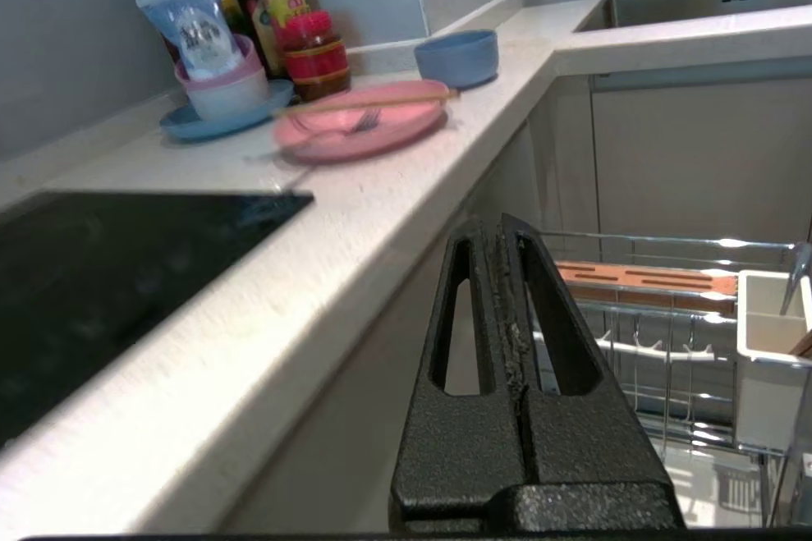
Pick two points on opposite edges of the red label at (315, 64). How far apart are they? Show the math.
Physical size ≈ 8.8 cm
Edge pixels: (287, 70), (347, 58)
Size in pixels = sqrt((347 - 287)^2 + (70 - 58)^2) = 61 px
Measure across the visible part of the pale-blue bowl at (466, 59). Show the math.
Physical size ≈ 10.3 cm
Edge pixels: (418, 69), (497, 53)
Size in pixels = sqrt((497 - 418)^2 + (69 - 53)^2) = 81 px
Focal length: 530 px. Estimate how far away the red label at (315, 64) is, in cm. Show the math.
Distance from the camera = focal length * physical size / size in pixels = 530 * 8.8 / 61 = 76.5 cm
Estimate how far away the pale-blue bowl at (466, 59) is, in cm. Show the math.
Distance from the camera = focal length * physical size / size in pixels = 530 * 10.3 / 81 = 67.4 cm
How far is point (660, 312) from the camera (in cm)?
70.8
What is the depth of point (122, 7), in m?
0.80
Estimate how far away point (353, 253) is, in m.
0.38
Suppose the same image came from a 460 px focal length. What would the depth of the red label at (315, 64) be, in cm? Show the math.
Distance from the camera = focal length * physical size / size in pixels = 460 * 8.8 / 61 = 66.4 cm
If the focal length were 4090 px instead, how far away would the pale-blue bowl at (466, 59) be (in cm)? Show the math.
Distance from the camera = focal length * physical size / size in pixels = 4090 * 10.3 / 81 = 520.1 cm
